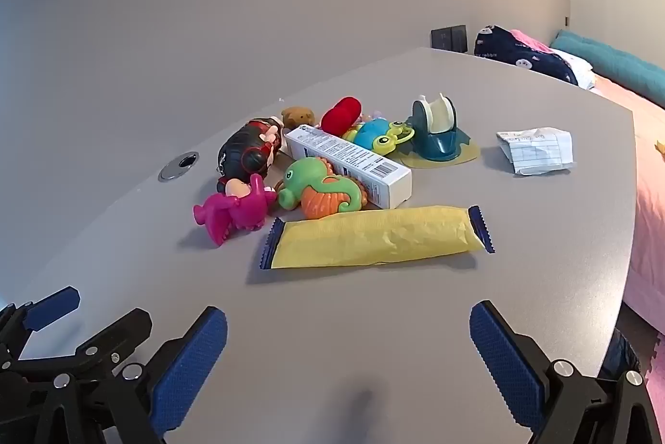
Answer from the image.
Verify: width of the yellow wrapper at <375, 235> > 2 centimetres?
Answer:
Yes.
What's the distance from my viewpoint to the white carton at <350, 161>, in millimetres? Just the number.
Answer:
231
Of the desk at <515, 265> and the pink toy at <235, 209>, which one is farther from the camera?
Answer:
pink toy
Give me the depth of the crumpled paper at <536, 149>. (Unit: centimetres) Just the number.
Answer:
22.5
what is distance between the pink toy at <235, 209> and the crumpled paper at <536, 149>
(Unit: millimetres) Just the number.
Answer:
265
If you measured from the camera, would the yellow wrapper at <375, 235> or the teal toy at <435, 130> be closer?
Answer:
yellow wrapper
